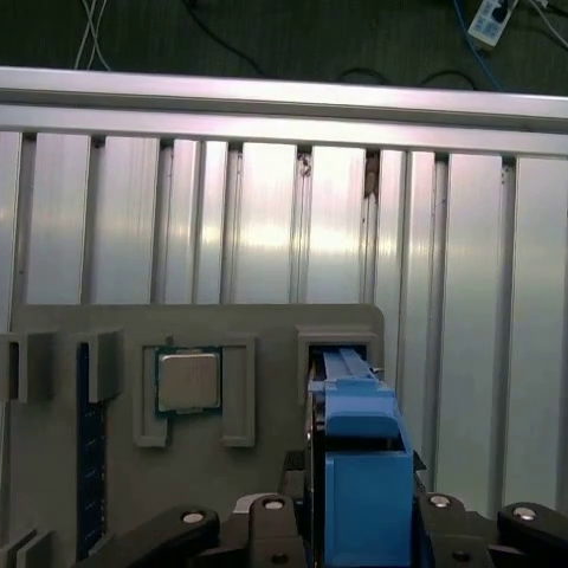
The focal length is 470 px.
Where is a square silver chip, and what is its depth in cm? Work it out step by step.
Pixel: (189, 381)
Opposite edges: (189, 350), (189, 412)
Size in the image = 412 - 350 = 62 px
Actual size ~ 3.3 cm
Distance = focal length * actual size / size in the image = 470 * 3.3 / 62 = 25.0 cm
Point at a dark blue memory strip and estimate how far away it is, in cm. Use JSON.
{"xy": [91, 475], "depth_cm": 24.7}
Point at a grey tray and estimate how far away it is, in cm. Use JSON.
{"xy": [56, 498], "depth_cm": 25.6}
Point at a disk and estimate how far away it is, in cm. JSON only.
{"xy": [357, 441], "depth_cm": 11.7}
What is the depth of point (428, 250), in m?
0.274
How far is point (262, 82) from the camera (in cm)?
27.2
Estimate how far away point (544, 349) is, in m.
0.273
